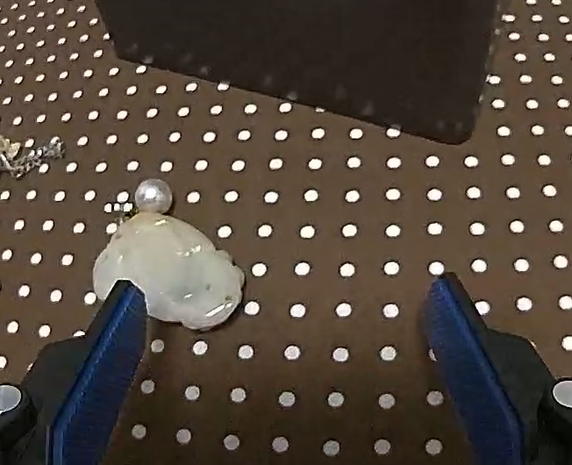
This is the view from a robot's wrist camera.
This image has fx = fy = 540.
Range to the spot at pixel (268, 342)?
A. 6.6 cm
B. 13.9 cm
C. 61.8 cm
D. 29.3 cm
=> B
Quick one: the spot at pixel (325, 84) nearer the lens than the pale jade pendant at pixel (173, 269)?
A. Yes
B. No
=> B
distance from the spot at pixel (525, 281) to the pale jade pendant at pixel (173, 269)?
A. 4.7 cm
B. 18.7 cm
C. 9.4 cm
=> C
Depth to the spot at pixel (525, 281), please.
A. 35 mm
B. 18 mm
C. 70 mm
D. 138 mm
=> D
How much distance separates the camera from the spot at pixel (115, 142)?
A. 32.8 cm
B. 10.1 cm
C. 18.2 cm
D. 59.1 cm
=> C
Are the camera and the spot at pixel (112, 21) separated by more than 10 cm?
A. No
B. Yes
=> B
